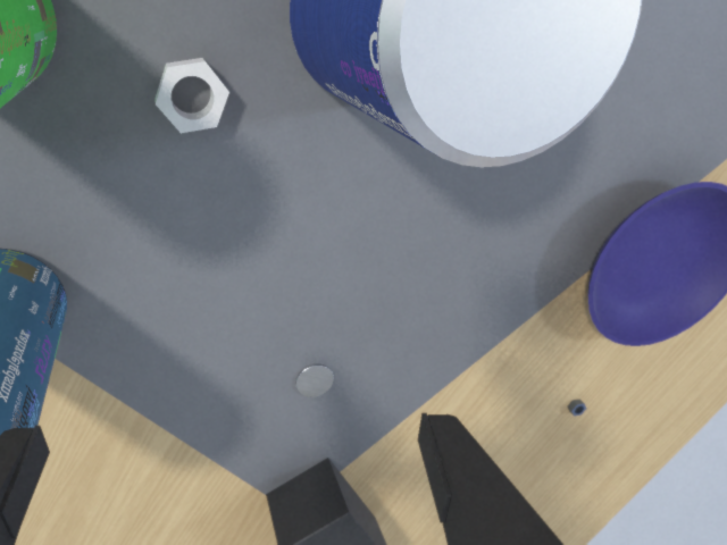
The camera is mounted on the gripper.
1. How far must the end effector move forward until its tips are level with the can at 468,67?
Approx. 7.2 cm.
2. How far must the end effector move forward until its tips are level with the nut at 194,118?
Approx. 15.2 cm.
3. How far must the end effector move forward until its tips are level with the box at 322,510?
Approx. 11.7 cm.
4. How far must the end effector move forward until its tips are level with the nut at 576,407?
Approx. 17.9 cm.
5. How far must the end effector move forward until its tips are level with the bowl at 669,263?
Approx. 19.8 cm.
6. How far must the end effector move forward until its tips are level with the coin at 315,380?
Approx. 15.5 cm.
